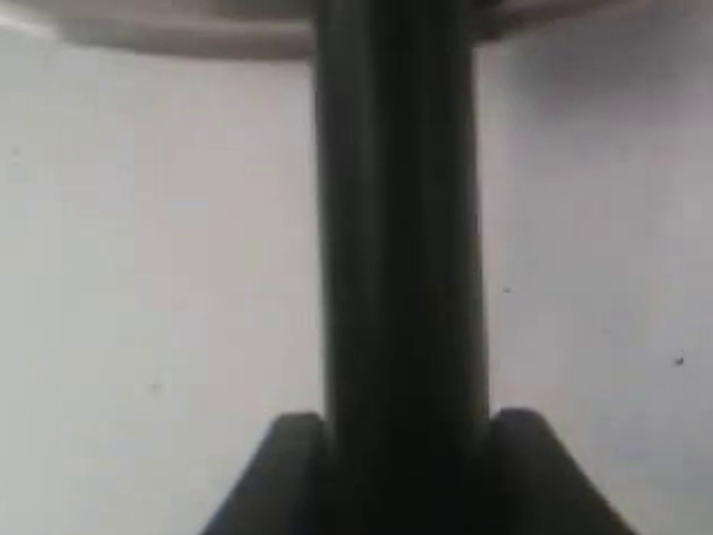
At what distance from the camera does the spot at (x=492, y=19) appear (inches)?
4.7 in

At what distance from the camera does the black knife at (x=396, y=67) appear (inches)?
3.8 in

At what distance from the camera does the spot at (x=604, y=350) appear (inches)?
5.4 in

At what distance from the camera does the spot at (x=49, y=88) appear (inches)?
5.3 in

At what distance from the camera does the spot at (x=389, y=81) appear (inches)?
3.8 in

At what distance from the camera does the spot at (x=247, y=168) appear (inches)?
5.3 in

